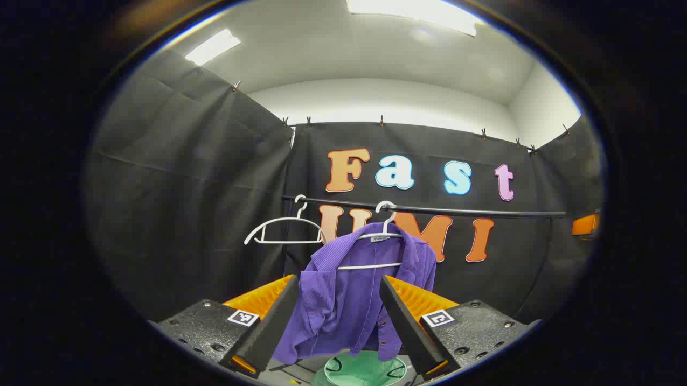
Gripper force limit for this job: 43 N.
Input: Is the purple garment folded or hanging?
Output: Hanging on a hanger
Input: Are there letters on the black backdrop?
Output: Yes, there are colourful letters on the black backdrop.
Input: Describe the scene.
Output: A purple garment on a white hanger is in front of a gripper with black and orange fingers, with a green container below. Behind it, a dark rail holds another white hanger. Black curtains with colourful letters surround the area under a white ceiling.
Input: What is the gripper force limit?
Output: The gripper force limit is 43 N.
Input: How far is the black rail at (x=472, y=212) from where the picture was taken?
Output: around 33.2 cm
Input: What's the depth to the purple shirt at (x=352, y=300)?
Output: around 39.8 cm
